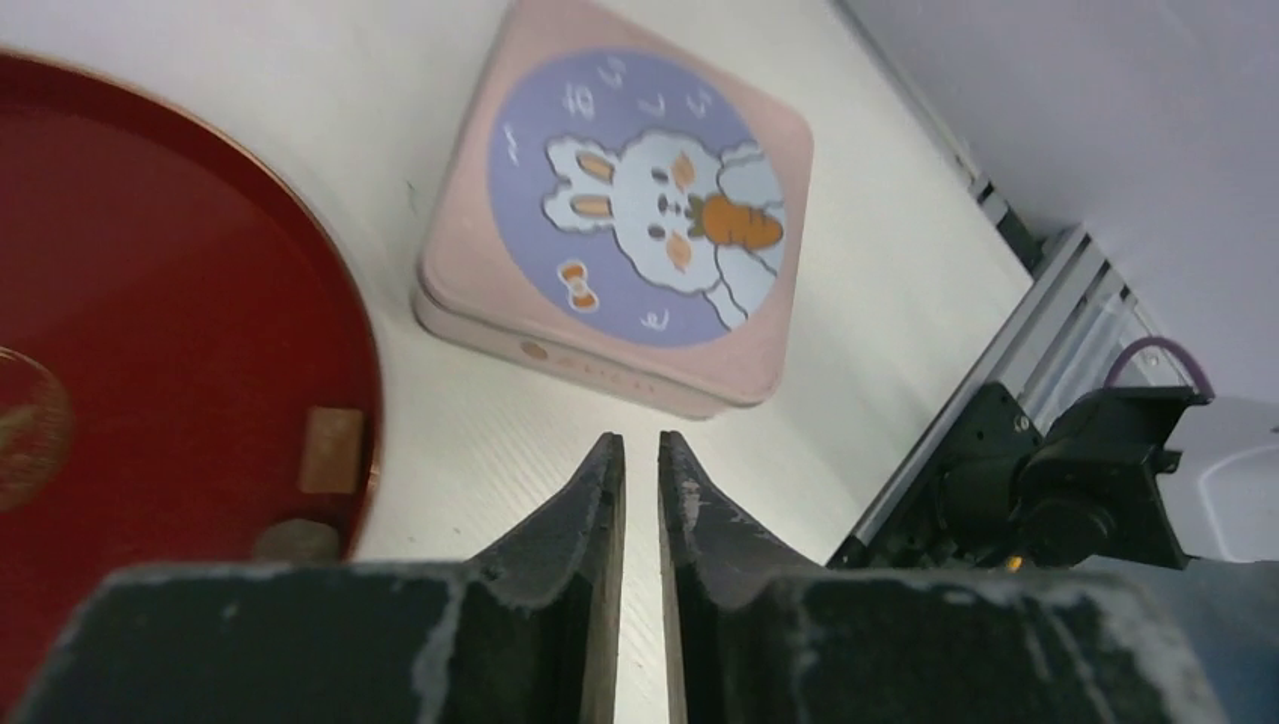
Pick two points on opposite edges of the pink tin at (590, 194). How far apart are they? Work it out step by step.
True size ≈ 17.9 cm
Endpoints: (457, 151), (797, 262)
Size in pixels = √((797 - 457)² + (262 - 151)²) = 358 px
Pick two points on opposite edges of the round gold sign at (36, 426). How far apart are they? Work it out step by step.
True size ≈ 5.2 cm
Endpoints: (36, 362), (36, 493)
Size in pixels = 493 - 362 = 131 px
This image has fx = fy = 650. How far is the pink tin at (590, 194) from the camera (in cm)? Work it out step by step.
Depth = focal length · true size / size in pixels = 650 · 17.9 / 358 = 32.5 cm
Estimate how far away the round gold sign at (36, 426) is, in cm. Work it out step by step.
Depth = focal length · true size / size in pixels = 650 · 5.2 / 131 = 25.8 cm
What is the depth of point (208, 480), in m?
0.27
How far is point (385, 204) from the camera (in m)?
0.33
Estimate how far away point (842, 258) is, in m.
0.45
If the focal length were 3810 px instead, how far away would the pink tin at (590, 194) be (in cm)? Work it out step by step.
Depth = focal length · true size / size in pixels = 3810 · 17.9 / 358 = 190.5 cm
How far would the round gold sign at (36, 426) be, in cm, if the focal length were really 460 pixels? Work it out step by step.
Depth = focal length · true size / size in pixels = 460 · 5.2 / 131 = 18.3 cm
